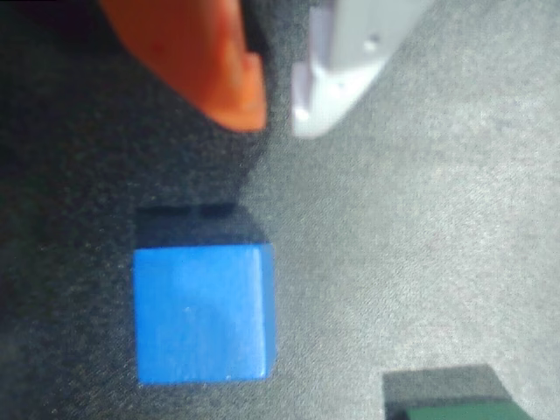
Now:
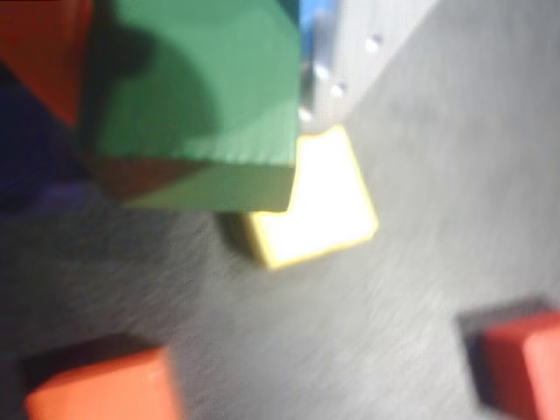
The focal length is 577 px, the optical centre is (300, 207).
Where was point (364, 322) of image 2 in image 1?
out of view
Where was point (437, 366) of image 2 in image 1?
out of view
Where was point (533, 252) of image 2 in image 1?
out of view
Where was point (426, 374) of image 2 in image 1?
out of view
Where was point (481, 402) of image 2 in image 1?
out of view
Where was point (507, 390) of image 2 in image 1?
out of view
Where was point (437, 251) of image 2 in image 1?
out of view
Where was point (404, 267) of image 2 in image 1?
out of view
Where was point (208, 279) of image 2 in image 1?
out of view
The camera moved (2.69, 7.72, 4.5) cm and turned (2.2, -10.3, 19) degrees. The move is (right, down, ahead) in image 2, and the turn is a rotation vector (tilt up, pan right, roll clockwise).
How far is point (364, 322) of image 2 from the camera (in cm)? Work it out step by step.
In image 1: out of view, so can't triangulate
Depth ≈ 11.8 cm
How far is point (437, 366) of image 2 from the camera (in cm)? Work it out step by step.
In image 1: out of view, so can't triangulate
Depth ≈ 11.9 cm
